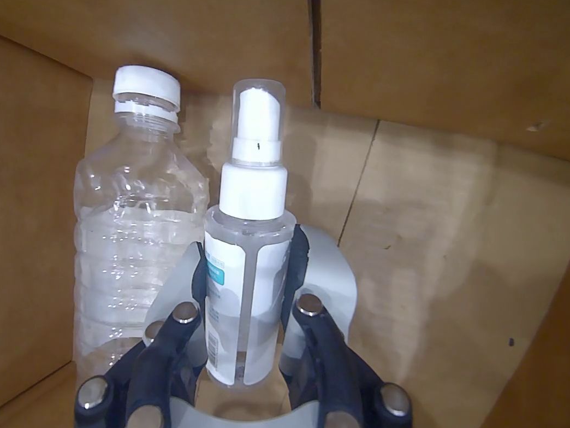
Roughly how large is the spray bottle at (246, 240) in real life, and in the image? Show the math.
Physical span ≈ 13.1 cm
Opposite edges: (224, 385), (272, 81)
Span in the image = √((272 − 224)² + (385 − 81)²) = 308 px
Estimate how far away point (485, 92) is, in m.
0.080
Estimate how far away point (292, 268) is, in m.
0.105
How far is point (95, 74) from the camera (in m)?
0.150
